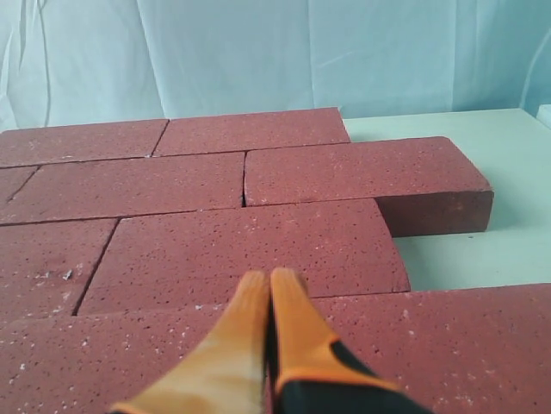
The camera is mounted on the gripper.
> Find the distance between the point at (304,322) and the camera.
around 3.5 in
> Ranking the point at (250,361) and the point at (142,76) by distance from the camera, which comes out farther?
the point at (142,76)
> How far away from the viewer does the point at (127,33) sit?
around 25.5 in
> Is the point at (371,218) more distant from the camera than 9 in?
yes
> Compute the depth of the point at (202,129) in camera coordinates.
around 22.0 in
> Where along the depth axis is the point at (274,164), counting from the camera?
around 18.2 in
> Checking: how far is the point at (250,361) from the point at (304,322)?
around 0.7 in
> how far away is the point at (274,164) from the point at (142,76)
around 13.3 in
